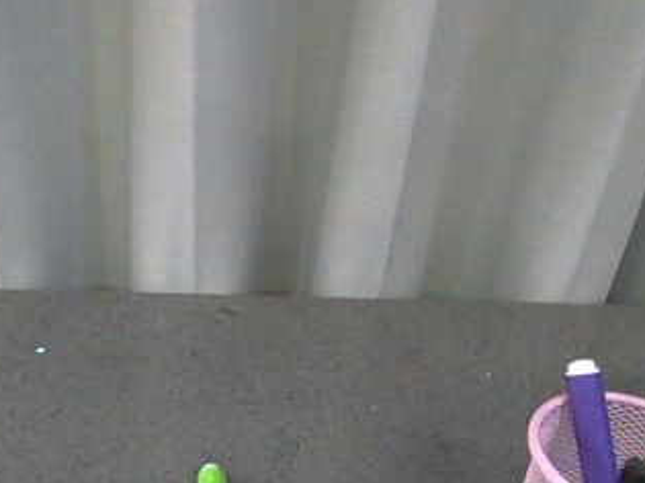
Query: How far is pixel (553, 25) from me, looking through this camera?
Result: Approximately 62.2 centimeters
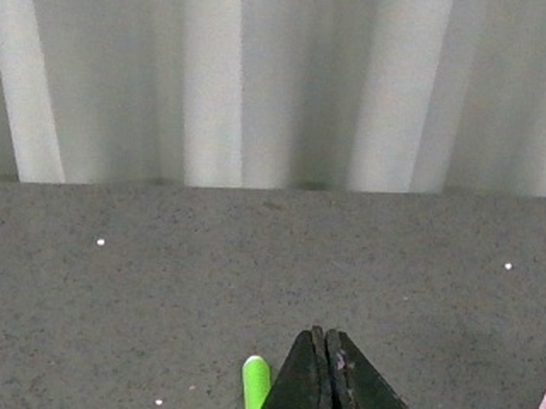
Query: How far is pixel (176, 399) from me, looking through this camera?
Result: Approximately 39.2 centimeters
